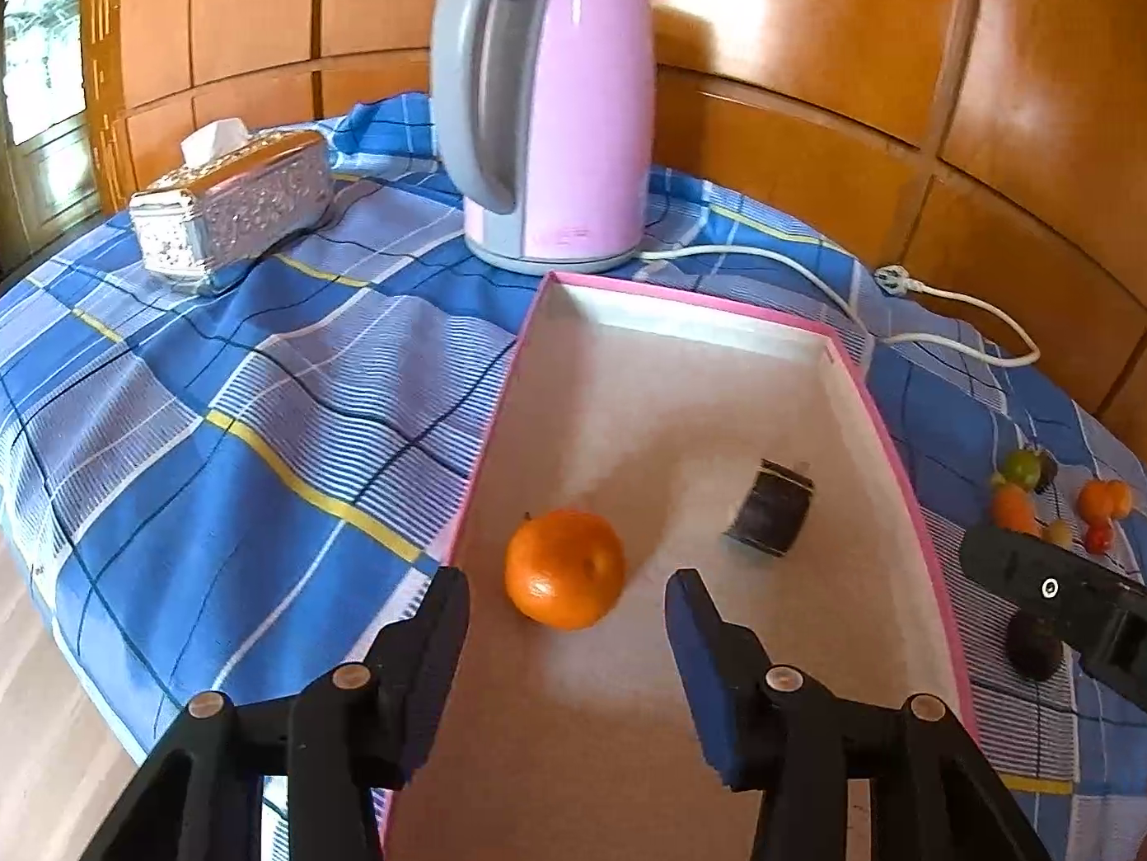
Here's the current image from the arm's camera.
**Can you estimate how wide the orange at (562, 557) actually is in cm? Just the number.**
3.8

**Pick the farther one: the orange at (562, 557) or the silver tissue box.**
silver tissue box

